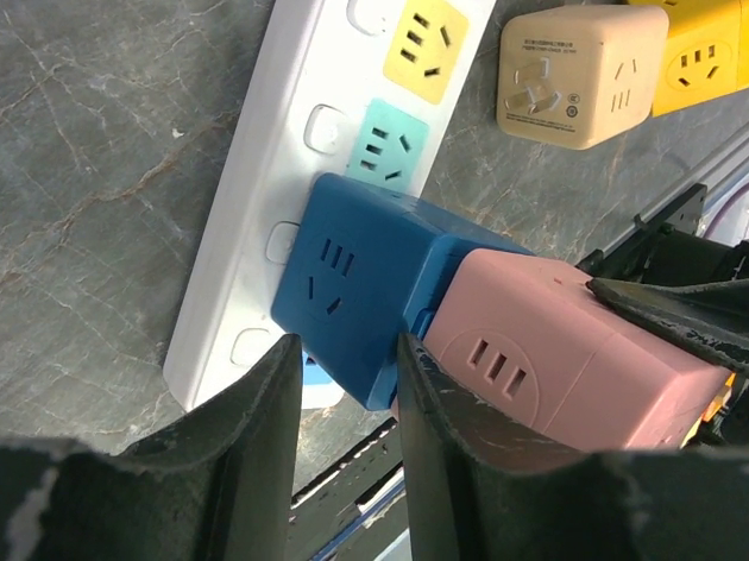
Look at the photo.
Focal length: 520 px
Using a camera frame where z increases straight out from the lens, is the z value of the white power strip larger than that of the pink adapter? yes
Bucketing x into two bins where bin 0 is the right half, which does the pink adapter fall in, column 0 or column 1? column 0
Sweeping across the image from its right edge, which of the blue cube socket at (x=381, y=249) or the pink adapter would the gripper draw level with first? the pink adapter
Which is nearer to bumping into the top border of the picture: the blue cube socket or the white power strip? the white power strip
